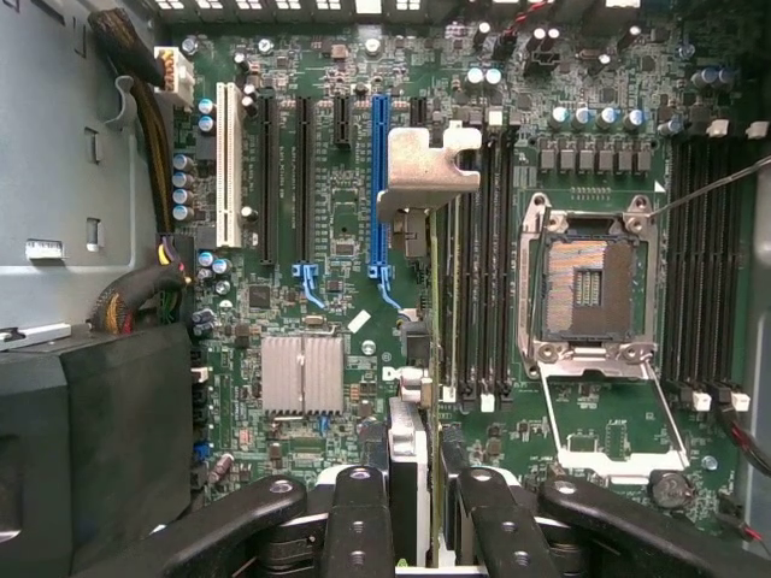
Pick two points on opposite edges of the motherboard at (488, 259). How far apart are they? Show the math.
True size ≈ 30.5 cm
Edges: (196, 245), (747, 272)
Size in pixels = √((747 − 196)² + (272 − 245)²) = 552 px
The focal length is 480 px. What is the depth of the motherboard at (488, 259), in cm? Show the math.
Distance from the camera = focal length × true size ÷ size in pixels = 480 × 30.5 ÷ 552 = 26.5 cm
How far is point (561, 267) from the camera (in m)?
0.26
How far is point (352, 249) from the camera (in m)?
0.26
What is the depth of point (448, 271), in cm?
25.9
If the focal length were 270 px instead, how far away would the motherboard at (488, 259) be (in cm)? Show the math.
Distance from the camera = focal length × true size ÷ size in pixels = 270 × 30.5 ÷ 552 = 14.9 cm
